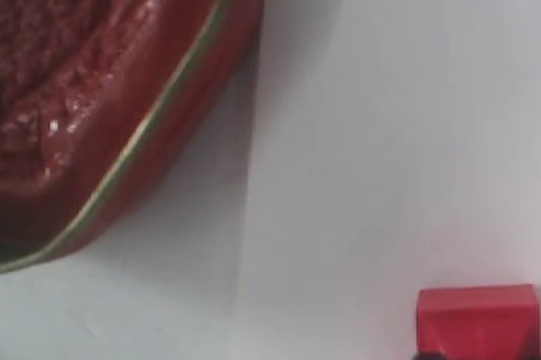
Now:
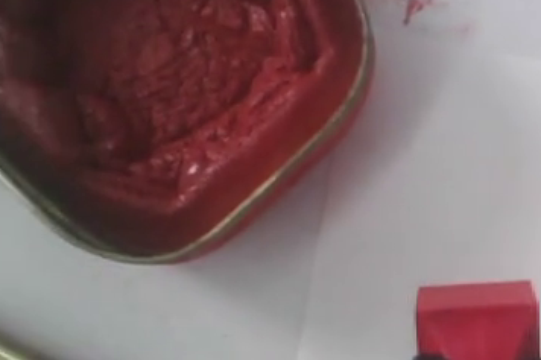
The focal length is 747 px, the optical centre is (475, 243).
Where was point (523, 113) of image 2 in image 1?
out of view
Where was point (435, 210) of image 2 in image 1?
[372, 13]
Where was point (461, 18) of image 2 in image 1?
out of view
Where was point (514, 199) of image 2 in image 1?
out of view
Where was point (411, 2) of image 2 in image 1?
out of view
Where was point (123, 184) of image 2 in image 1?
out of view
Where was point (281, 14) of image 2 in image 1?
out of view
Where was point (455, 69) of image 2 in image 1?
out of view
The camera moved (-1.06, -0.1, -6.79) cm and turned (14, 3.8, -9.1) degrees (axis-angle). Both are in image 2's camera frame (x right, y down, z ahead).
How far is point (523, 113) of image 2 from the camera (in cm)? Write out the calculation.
Match in image 1: out of view, so can't triangulate
Depth by eye ≈ 19.5 cm
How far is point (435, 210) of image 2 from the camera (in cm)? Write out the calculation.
Match in image 1: (372, 13)
Lens distortion: small
Without the rotation = (372, 13) rotated by (-14, -3.8, 9.1) degrees = (349, 184)
Shift in x = 349 - 435 = -86 px
Pixels from centre = 349 - 475 = -126 px
Depth = (focal length · move right - pixels from centre · move ahead) / shift = (747 · (-1.06) - (-126) · (-6.79)) / (-86) = (-791.82 - 855.54) / (-86) = -1647.36 / (-86) = 19.2 cm
